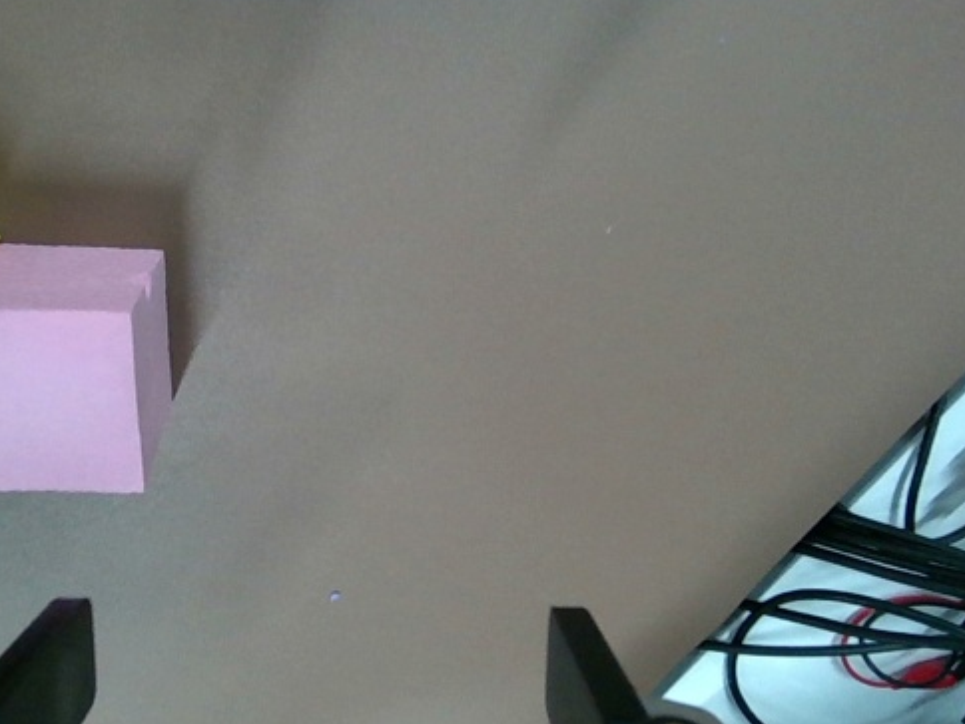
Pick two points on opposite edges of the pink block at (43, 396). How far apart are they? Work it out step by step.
Physical span ≈ 8.3 cm
Opposite edges: (42, 490), (46, 245)
Span in pixels = √((46 − 42)² + (490 − 245)²) = 245 px
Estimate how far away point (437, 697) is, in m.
0.376
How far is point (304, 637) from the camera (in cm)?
35.3
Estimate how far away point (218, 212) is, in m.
0.271
